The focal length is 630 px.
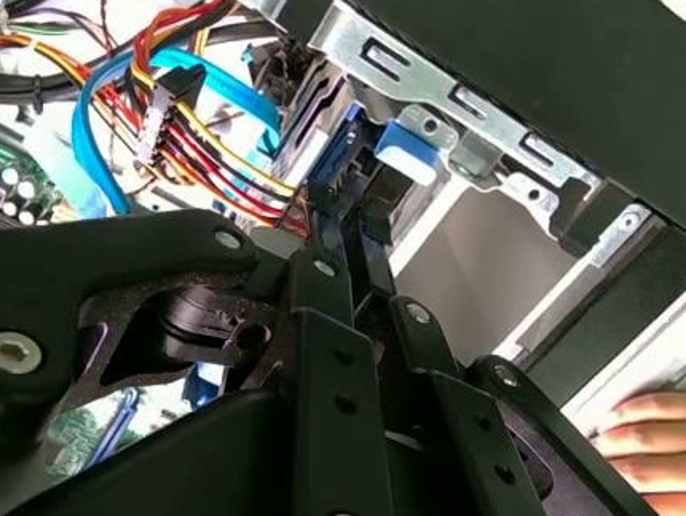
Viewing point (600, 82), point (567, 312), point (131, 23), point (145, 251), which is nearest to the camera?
point (145, 251)

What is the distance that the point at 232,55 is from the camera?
301 millimetres

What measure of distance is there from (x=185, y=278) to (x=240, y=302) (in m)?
0.013

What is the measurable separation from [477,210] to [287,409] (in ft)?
0.753

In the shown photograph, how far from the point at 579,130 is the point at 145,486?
0.131 metres

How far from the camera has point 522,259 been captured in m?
0.232

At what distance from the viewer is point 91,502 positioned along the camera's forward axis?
0.199ft

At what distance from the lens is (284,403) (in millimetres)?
87

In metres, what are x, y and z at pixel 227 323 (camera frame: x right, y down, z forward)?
(-0.021, 0.012, 0.110)

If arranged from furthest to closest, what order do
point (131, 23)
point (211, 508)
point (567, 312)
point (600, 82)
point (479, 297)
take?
point (131, 23), point (479, 297), point (567, 312), point (600, 82), point (211, 508)

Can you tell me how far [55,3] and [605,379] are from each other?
1.260ft

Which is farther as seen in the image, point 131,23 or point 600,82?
point 131,23

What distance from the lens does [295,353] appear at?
9.0cm

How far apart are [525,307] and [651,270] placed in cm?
4.5

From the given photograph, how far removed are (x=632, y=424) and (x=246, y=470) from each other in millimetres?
415

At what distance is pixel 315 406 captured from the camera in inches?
3.12

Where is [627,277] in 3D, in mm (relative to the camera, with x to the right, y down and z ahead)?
(77, 5, 176)

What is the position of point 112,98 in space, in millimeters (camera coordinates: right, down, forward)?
(-90, -62, 242)

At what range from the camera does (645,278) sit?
0.176m

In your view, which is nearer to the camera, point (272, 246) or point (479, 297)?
point (272, 246)

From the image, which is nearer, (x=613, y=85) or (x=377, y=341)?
(x=377, y=341)

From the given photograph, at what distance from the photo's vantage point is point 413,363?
11.2 centimetres

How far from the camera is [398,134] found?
0.556 feet
